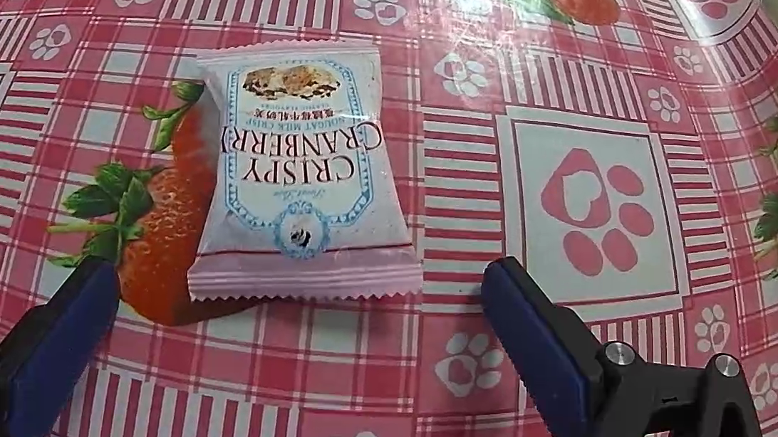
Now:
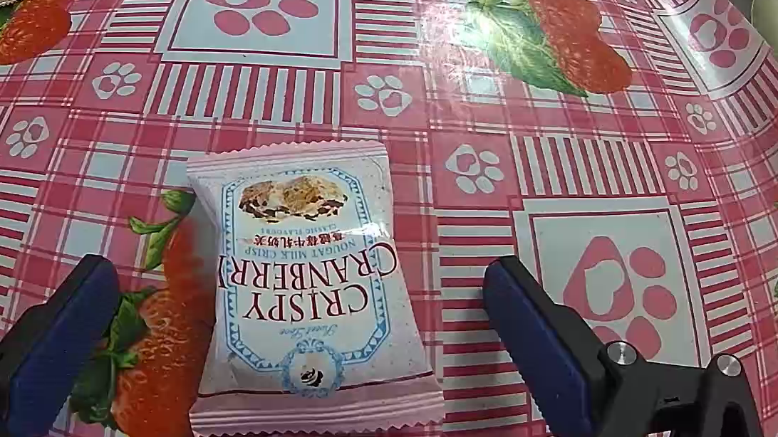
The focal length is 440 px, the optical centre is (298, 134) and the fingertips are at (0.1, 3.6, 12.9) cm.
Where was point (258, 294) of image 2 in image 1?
[255, 159]
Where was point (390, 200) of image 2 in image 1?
[379, 91]
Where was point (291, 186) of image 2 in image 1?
[290, 72]
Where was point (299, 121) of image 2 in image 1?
[301, 25]
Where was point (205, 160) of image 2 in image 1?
[214, 54]
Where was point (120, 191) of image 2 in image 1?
[135, 83]
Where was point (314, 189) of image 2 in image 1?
[310, 75]
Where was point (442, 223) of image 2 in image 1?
[428, 119]
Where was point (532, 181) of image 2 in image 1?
[516, 90]
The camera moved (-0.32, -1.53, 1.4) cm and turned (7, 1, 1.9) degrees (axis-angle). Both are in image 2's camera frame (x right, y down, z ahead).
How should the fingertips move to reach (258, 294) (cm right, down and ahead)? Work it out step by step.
Same point in image 1: (255, 159)
Lens distortion: too large to triangulate
Depth by eye ≈ 9.1 cm
Right of the camera ≈ -0.9 cm
Down from the camera ≈ 3.5 cm
Offset = (right, down, depth) − fingertips = (-0.9, 3.5, 9.1) − (0.1, 3.6, 12.9) = (-1.0, -0.1, -3.8) cm
Is that point where the fingertips would close? maybe
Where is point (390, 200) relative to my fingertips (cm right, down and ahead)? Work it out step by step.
Same point in image 1: (379, 91)
Lens distortion: small
With the camera's turn undone = (379, 91) rotated by (-7, -1, -1.9) degrees = (370, 142)
Shift in y = 142 − 200 = -58 px
Pixels from centre = 142 − 134 = 8 px
Depth = (focal length × move down − pixels from centre × move ahead) / shift = (440 × (-1.53) − 8 × 1.4) / (-58) = (-673.2 − 11.2) / (-58) = -684.4 / (-58) = 11.8 cm
Right of the camera = (x − centre x) × depth / focal length = (390 − 298) × 11.8 / 440 = 2.5 cm
Down from the camera = (y − centre y) × depth / focal length = (200 − 134) × 11.8 / 440 = 1.8 cm
Offset = (right, down, depth) − fingertips = (2.5, 1.8, 11.8) − (0.1, 3.6, 12.9) = (2.4, -1.8, -1.1) cm
Is that point where the fingertips would close? no
